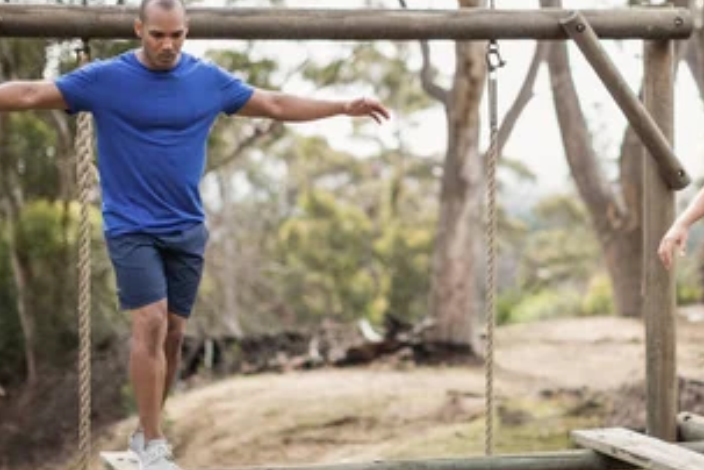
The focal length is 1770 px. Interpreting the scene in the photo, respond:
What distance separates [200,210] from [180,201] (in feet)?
0.32

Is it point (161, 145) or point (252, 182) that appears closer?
point (161, 145)

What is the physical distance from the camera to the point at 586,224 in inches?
1812

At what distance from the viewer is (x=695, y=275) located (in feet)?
128

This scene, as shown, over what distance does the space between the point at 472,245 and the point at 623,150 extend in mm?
5361

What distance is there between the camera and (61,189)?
2233 cm

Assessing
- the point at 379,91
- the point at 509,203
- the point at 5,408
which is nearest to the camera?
the point at 5,408

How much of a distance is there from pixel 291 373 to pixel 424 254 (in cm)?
1887

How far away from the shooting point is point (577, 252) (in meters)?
46.5

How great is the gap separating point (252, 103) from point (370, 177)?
115 feet

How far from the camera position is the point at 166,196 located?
5.98 m

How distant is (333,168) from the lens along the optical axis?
40879 millimetres

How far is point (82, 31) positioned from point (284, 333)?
1677 cm

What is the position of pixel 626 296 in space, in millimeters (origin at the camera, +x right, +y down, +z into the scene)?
(4050, 915, 26011)

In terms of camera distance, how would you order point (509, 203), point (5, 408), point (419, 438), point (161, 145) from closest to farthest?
point (161, 145), point (419, 438), point (5, 408), point (509, 203)

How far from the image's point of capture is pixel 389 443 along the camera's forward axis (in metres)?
15.7

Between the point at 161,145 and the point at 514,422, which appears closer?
the point at 161,145

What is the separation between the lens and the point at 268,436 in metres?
16.6

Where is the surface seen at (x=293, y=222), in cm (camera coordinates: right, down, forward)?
(-128, -29, 3942)

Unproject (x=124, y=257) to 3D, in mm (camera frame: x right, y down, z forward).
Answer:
(-751, 72, 5925)

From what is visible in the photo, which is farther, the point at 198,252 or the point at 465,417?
the point at 465,417

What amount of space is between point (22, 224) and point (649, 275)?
1431 centimetres

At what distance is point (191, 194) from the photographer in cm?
605
